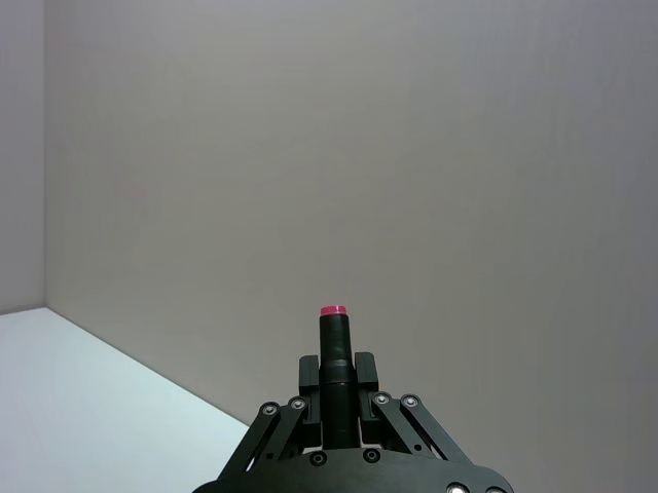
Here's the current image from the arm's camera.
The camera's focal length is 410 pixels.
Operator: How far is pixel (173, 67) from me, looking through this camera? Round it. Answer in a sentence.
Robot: It's roughly 0.48 m from the lens.
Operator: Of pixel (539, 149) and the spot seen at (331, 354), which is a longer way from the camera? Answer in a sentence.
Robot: I think pixel (539, 149).
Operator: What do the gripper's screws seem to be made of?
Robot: Metal
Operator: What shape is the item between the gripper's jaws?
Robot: It is a long, narrow cylinder.
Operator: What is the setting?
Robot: It is a bare area with plain grayish walls and a smooth white surface.
